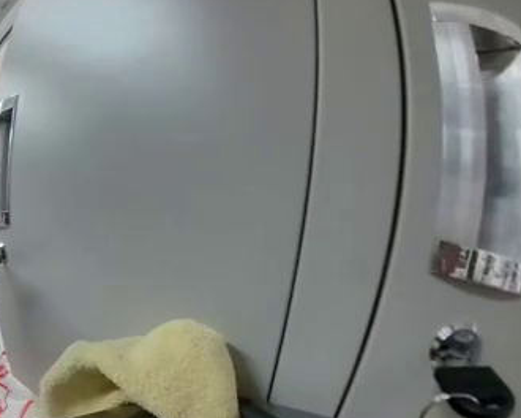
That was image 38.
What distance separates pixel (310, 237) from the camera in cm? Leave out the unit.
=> 8
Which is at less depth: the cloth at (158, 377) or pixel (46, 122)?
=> cloth at (158, 377)
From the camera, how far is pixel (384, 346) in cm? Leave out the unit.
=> 7
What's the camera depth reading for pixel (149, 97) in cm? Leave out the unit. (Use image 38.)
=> 11
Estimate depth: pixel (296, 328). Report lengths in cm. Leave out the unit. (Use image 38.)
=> 8
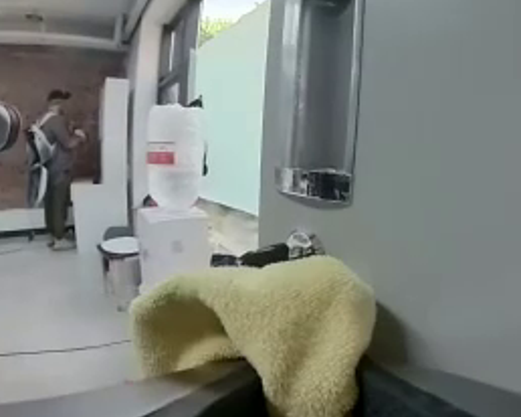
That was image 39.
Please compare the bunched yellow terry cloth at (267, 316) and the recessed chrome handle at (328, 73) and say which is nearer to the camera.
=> bunched yellow terry cloth
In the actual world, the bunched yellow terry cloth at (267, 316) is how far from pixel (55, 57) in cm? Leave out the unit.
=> 496
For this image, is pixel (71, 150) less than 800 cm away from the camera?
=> yes
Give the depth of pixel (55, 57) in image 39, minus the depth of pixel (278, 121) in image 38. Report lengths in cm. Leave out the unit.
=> 353
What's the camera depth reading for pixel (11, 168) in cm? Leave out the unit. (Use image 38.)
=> 13
